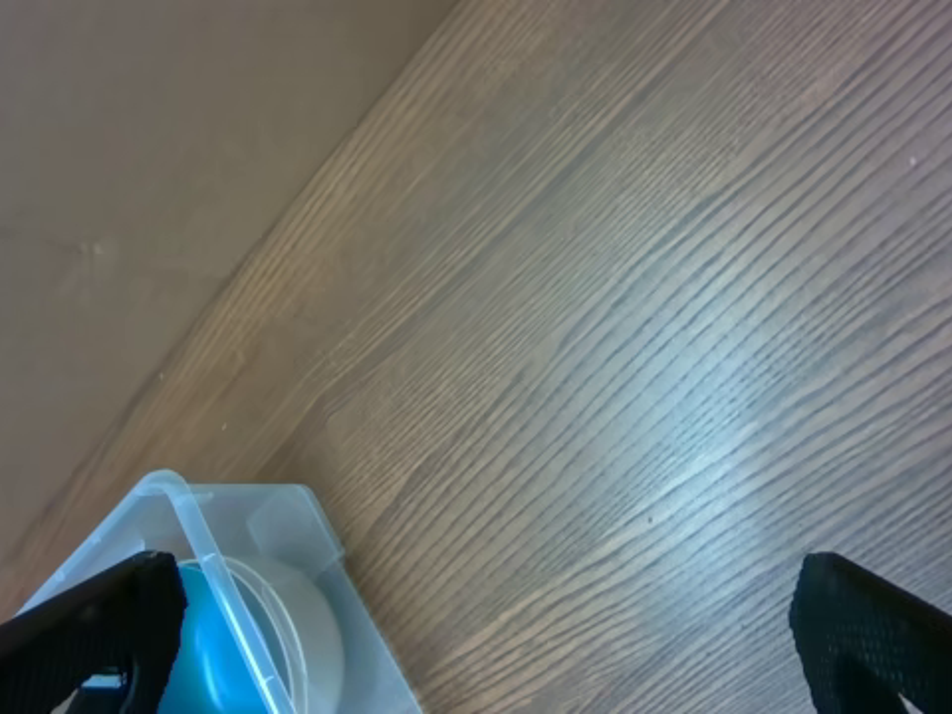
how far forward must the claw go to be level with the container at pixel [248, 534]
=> 30.6 cm
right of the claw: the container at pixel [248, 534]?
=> No
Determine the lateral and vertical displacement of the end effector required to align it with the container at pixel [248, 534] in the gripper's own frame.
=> Left: 17.3 cm; down: 24.9 cm
